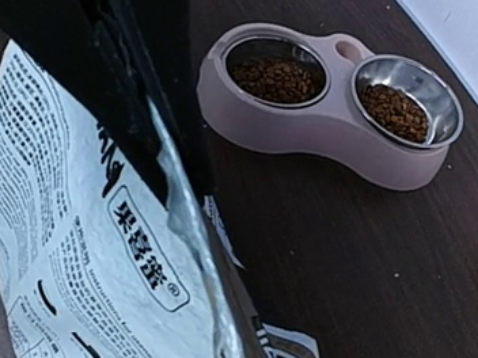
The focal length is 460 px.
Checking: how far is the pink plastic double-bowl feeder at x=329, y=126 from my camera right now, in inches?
Around 18.5 inches.

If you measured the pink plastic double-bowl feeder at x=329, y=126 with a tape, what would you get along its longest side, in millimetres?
Around 286 millimetres.

